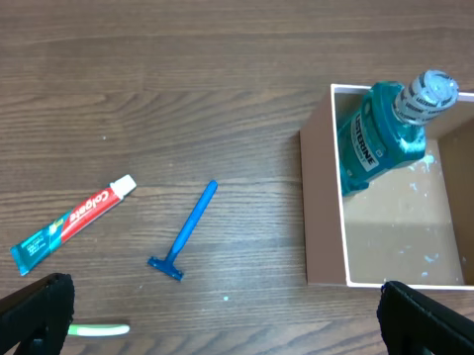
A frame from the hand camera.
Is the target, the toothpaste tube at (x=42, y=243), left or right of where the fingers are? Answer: Left
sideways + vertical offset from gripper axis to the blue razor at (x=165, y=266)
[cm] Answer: 6.2 cm to the left; 16.1 cm down
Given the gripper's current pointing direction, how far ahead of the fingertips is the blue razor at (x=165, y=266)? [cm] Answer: 19.3 cm
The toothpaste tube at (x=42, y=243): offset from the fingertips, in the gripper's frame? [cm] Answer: 19.2 cm to the left; 13.7 cm down; 20.0 cm forward
